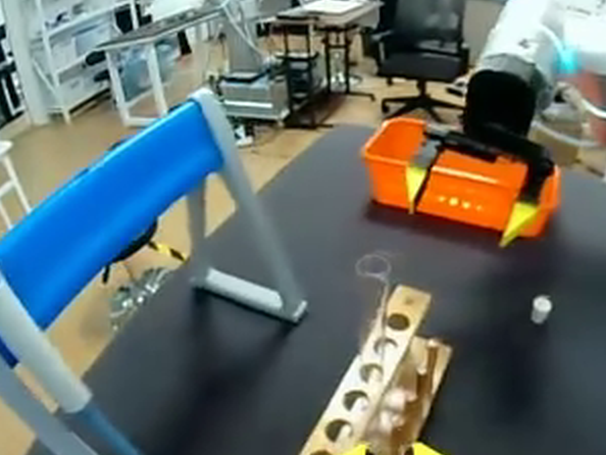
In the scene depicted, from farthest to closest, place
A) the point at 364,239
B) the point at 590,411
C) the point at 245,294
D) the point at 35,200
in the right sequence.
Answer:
the point at 35,200 > the point at 364,239 > the point at 245,294 > the point at 590,411

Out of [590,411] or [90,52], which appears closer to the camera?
[590,411]

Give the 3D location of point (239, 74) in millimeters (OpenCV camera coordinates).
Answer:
(-453, -1031, 2788)

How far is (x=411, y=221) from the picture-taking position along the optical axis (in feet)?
2.082

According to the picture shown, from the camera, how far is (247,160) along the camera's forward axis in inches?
99.14

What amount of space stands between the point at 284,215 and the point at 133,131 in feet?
9.704

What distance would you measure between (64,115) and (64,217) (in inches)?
173.72

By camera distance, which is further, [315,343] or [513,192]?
[513,192]

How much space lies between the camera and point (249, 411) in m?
0.418

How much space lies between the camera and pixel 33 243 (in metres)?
0.261

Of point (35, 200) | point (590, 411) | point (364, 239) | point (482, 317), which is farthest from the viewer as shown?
point (35, 200)

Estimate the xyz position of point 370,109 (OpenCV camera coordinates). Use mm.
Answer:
(441, -828, 2915)

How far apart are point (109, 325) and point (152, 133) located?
1502 mm

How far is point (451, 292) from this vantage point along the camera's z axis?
512 millimetres

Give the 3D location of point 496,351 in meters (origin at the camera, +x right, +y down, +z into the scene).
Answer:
(0.214, 0.137, 0.432)

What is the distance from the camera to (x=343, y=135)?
0.884 meters

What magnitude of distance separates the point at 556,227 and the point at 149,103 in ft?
12.535

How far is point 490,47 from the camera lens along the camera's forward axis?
413 millimetres

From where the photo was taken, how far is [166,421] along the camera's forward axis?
0.419 metres

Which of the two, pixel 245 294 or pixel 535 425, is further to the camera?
pixel 245 294

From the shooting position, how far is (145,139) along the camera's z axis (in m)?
0.339

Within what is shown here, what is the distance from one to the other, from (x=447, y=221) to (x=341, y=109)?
8.053ft

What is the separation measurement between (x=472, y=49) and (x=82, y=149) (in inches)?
132.93
